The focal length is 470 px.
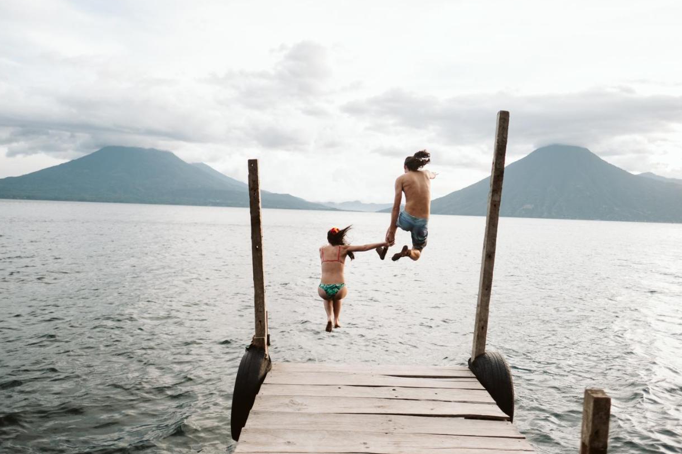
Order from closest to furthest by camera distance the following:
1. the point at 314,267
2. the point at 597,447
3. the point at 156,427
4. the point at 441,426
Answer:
1. the point at 597,447
2. the point at 441,426
3. the point at 156,427
4. the point at 314,267

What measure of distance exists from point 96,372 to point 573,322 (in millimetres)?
23740

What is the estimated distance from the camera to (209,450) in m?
10.8

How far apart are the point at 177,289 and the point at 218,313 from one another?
8244mm

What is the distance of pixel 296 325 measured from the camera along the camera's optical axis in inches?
945

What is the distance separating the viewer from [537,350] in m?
20.2

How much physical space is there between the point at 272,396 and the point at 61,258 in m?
45.3

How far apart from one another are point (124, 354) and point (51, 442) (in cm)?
682

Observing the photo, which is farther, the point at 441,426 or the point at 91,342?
the point at 91,342

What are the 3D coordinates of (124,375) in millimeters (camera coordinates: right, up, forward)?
(-7017, -4816, 15180)

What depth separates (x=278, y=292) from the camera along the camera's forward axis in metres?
34.1

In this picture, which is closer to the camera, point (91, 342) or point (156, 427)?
point (156, 427)

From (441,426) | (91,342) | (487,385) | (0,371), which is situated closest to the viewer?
(441,426)

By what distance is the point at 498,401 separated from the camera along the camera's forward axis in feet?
29.3

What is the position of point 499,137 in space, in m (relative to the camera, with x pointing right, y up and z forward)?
(3.07, 1.72, 9.01)

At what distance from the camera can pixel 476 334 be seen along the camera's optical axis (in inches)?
388

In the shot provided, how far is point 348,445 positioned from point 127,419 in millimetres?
8205

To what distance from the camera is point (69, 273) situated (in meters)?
36.6

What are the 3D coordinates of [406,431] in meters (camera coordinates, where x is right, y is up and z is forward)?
(0.97, -3.04, 6.90)

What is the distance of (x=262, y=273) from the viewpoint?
9497mm

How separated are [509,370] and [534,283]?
35566mm

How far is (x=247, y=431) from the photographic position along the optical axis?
6.70m

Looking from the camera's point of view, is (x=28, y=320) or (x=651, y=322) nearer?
(x=28, y=320)
